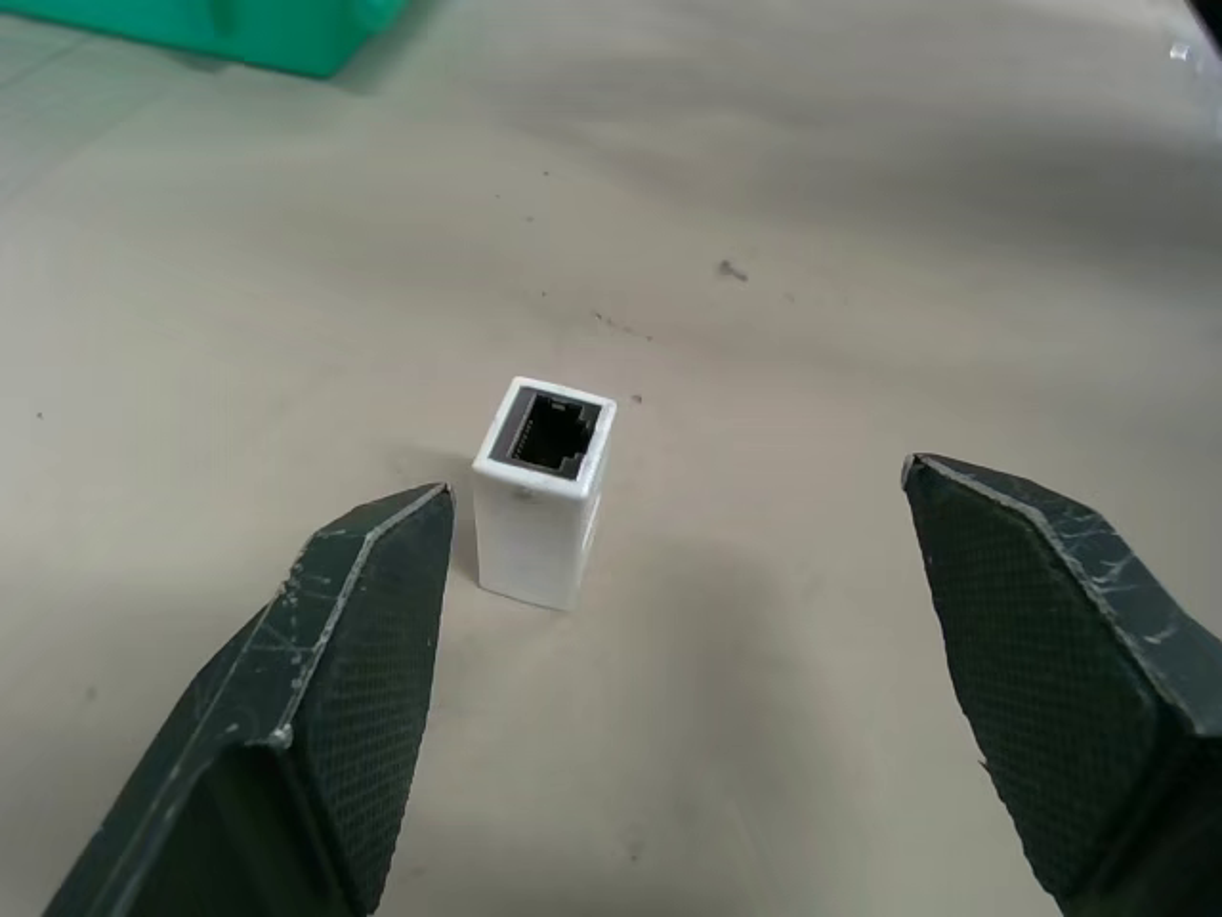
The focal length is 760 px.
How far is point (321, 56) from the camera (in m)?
0.216
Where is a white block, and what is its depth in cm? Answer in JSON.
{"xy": [541, 459], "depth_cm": 11.3}
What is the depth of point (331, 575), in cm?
7.0
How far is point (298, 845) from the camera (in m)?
0.061
